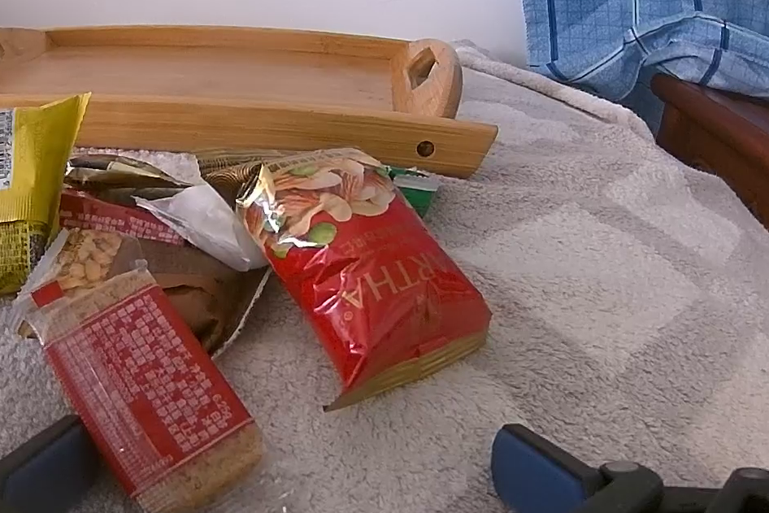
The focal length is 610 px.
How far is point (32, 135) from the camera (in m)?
0.18
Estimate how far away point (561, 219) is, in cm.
25.2
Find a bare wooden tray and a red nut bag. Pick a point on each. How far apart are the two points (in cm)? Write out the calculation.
Bare wooden tray: at (220, 79), depth ≈ 38.2 cm
Red nut bag: at (371, 286), depth ≈ 15.2 cm
Gap in the image plane ≈ 15.1 cm
Depth gap = 38.2 - 15.2 = 23.0 cm
Straight-line distance = √(gap in the image plane² + depth gap²) = √(15.1² + 23.0²) = 27.5 cm
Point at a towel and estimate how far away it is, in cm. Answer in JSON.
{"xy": [627, 294], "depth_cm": 20.7}
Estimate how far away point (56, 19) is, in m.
0.72
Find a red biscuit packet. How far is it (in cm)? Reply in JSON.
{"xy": [151, 392], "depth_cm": 14.3}
